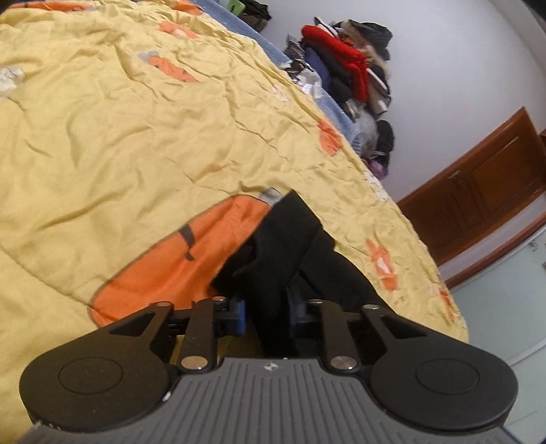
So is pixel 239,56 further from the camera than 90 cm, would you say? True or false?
false
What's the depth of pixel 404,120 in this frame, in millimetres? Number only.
1944
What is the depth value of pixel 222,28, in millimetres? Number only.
485
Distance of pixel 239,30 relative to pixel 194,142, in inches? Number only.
37.6
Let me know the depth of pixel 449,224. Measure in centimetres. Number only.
210.0
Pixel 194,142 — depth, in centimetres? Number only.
22.1
